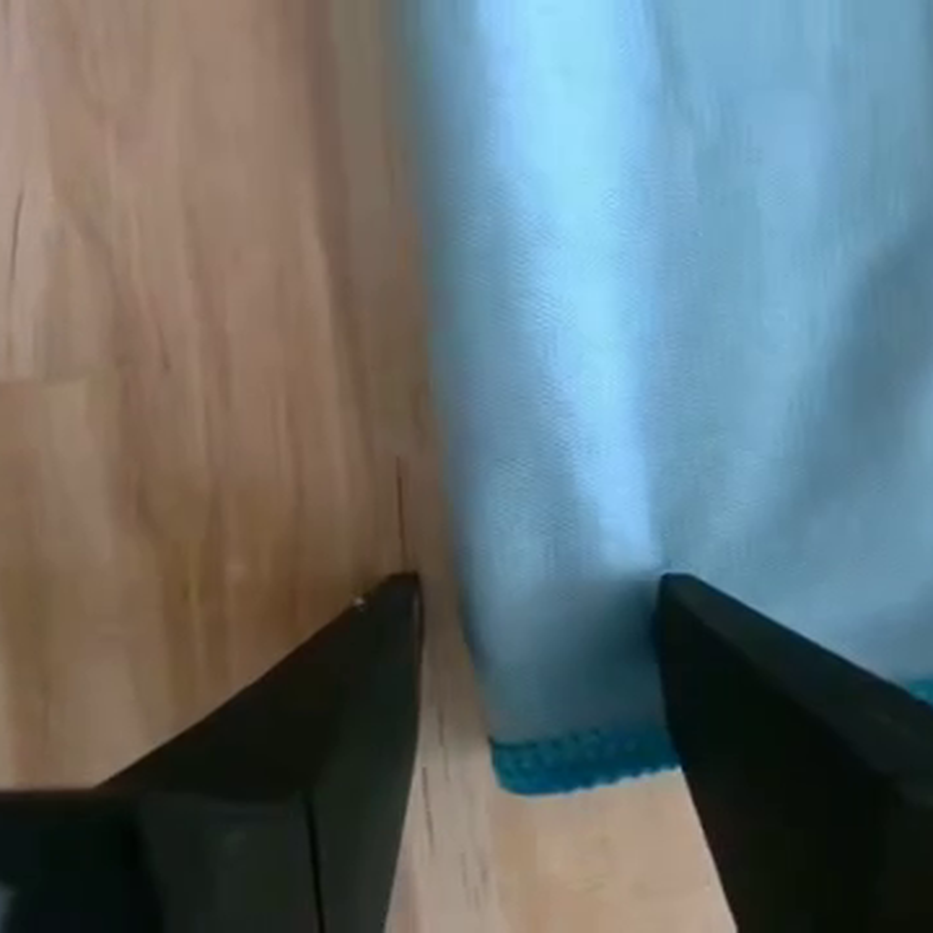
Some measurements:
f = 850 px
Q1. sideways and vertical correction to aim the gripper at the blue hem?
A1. Right by 0.5 centimeters / down by 1.7 centimeters

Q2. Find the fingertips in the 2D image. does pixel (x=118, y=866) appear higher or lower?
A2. Lower

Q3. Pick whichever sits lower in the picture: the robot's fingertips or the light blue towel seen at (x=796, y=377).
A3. The robot's fingertips

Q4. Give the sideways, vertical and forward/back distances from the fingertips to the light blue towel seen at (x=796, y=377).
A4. Right by 3.2 centimeters / up by 2.9 centimeters / forward by 1.2 centimeters

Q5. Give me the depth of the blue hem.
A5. 10.9 centimeters

